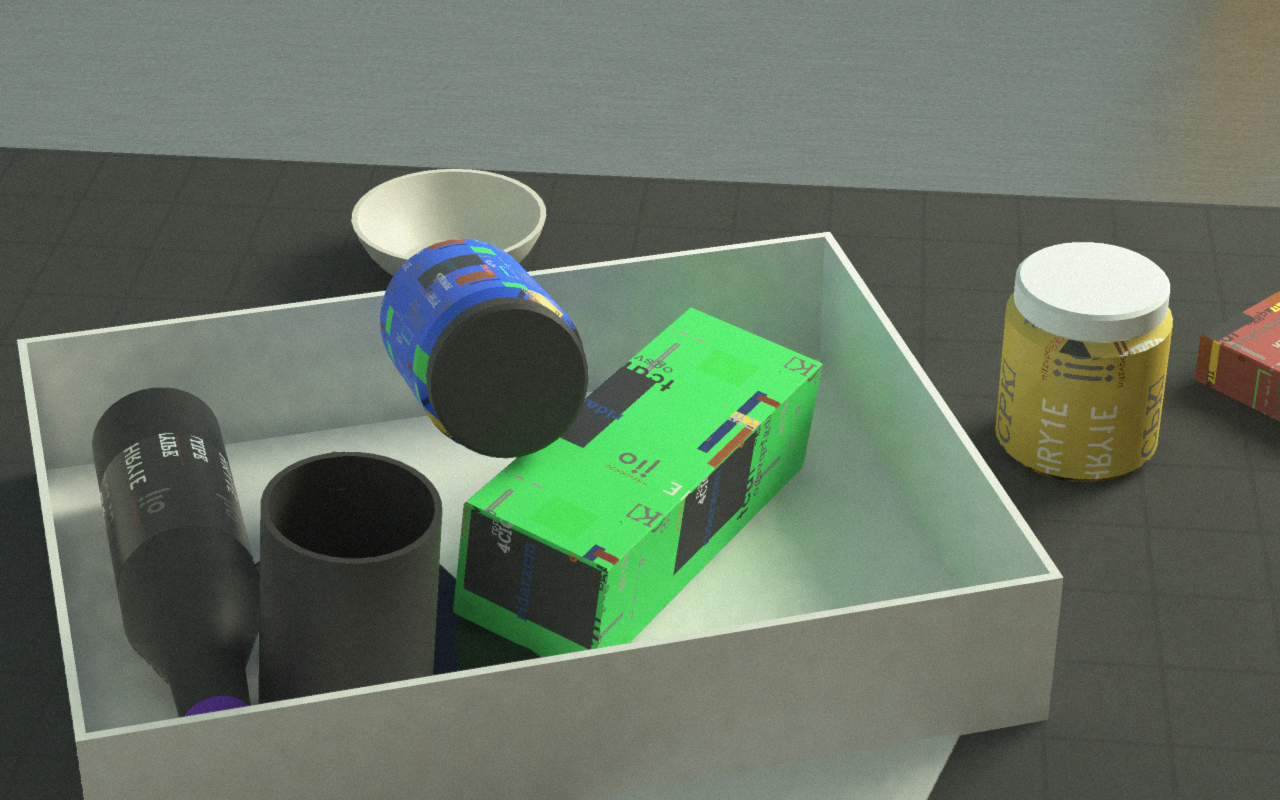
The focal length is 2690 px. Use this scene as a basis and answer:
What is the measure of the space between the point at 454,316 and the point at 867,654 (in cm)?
23.0

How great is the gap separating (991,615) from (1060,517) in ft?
0.580

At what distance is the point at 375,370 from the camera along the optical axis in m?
1.313

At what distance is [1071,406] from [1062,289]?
55mm

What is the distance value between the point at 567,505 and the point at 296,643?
5.69 inches

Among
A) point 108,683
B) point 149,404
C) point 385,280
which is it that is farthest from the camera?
point 385,280

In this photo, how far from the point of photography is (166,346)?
4.184 feet

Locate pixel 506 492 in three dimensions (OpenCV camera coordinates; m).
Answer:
(-0.057, 0.040, 1.153)

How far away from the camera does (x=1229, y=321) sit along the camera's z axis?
4.479 ft

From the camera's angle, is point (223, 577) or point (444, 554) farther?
point (444, 554)

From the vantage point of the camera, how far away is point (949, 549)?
122.4 cm

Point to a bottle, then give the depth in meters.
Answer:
(178, 546), 1.140 meters

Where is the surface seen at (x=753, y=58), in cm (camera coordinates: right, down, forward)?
(14.9, -44.9, 353.4)

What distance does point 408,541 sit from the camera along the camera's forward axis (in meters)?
1.106

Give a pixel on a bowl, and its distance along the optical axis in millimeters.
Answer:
[447, 214], 1487 millimeters

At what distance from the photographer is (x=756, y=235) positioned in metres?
1.495

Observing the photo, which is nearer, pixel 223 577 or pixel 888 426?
pixel 223 577

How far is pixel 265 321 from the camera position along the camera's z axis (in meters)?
1.282

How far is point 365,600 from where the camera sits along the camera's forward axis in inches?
41.25
